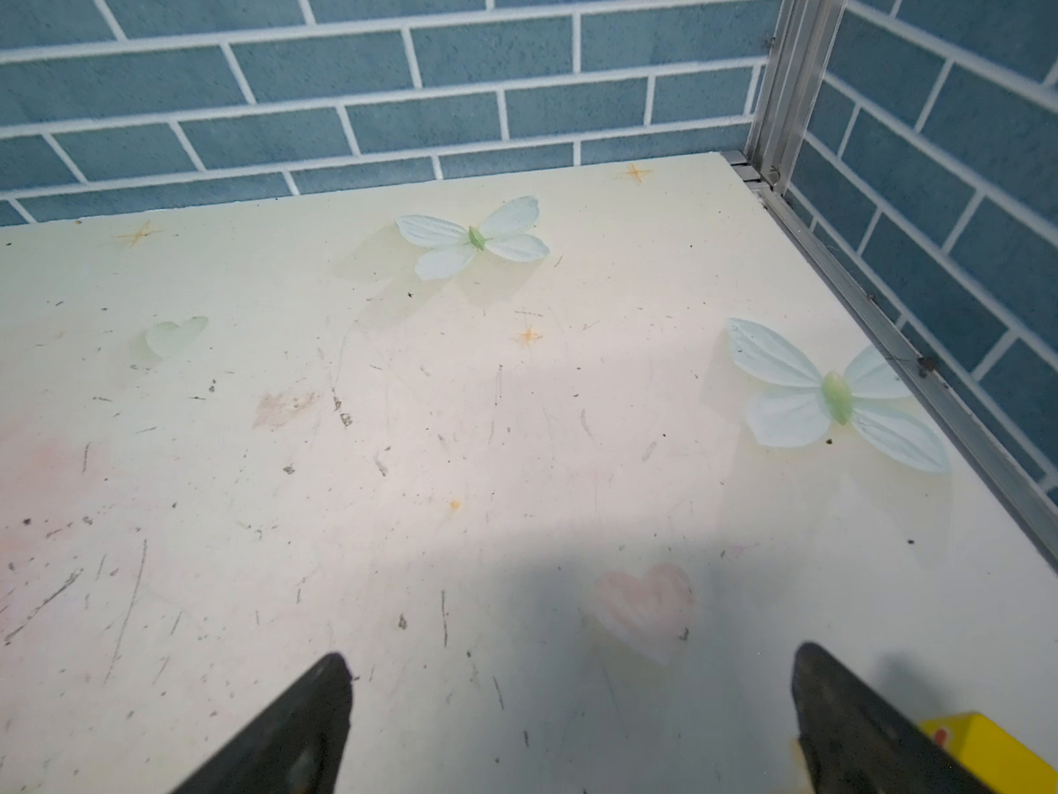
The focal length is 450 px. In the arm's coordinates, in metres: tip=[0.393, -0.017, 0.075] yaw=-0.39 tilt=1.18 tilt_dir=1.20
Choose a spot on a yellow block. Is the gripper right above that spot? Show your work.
Yellow block: pixel (970, 737)
Going straight down, the gripper lands at: (568, 725)
Offset right in the image: about 0.105 m
Offset up in the image: about -0.008 m
Image right, in the arm's axes = (cos(yaw), sin(yaw)) = (cos(-0.39), sin(-0.39)) = (0.925, -0.380)
Image up, in the arm's axes = (-sin(yaw), cos(yaw)) = (0.380, 0.925)
Move = offset right * image right + offset up * image up = 0.105 * (0.925, -0.380) + (-0.008) * (0.380, 0.925) = (0.094, -0.047) m
Goal = tip + move = (0.393, -0.017) + (0.094, -0.047) = (0.487, -0.064) m
Length of the move = sqrt(0.094^2 + (-0.047)^2) = 0.105 m
Lined up (within 0.02 m)? 0.105 >= 0.02, so no
